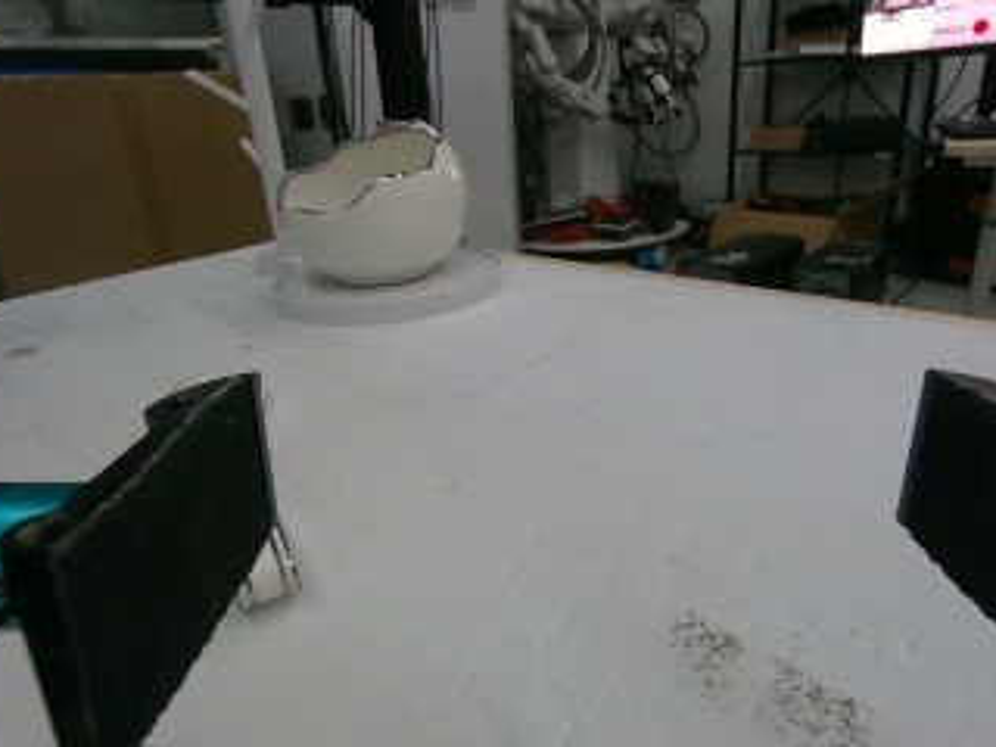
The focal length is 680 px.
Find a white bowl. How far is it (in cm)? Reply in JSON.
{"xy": [375, 206], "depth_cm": 42.1}
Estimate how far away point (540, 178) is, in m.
3.094
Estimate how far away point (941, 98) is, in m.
2.542
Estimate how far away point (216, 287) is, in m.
0.560
